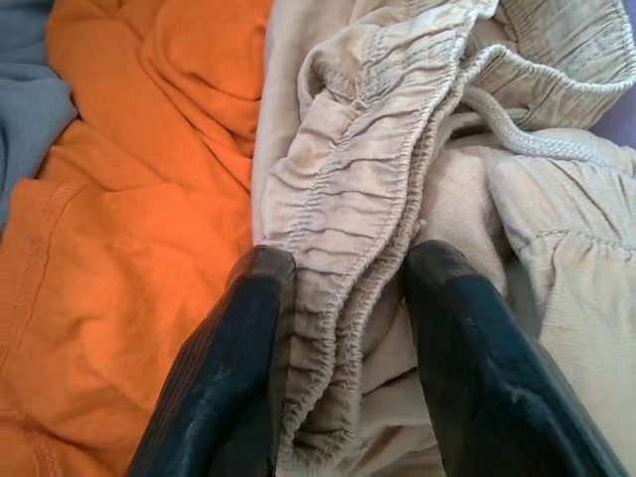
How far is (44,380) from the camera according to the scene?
99 mm

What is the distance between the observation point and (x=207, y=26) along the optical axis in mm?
135

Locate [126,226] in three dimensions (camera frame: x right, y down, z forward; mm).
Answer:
(-58, -2, 121)

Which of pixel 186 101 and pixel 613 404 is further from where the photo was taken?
pixel 186 101

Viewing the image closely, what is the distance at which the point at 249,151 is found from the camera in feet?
0.439

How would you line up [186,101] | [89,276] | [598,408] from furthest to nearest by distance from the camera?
[186,101]
[89,276]
[598,408]

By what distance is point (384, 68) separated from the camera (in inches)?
4.48

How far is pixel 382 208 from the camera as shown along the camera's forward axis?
0.093 meters

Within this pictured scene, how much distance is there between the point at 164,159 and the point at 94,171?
22mm

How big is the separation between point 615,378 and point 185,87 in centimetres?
14.1

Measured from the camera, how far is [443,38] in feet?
0.346

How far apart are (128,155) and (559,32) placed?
0.152m

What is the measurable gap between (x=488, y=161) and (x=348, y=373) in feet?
0.223

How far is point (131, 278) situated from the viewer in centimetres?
11.1

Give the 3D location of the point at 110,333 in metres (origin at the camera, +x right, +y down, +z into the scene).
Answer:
(-0.053, 0.026, 0.101)

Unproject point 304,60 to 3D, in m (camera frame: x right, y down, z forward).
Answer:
(-0.004, -0.057, 0.133)

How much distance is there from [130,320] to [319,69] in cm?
9.4

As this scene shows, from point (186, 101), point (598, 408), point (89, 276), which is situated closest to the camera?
point (598, 408)

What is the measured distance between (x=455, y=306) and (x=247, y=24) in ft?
0.384

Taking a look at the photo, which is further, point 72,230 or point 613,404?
point 72,230

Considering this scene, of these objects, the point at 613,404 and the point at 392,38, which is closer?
the point at 613,404

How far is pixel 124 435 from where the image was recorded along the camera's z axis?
0.096 metres

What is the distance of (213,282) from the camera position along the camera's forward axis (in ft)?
0.378
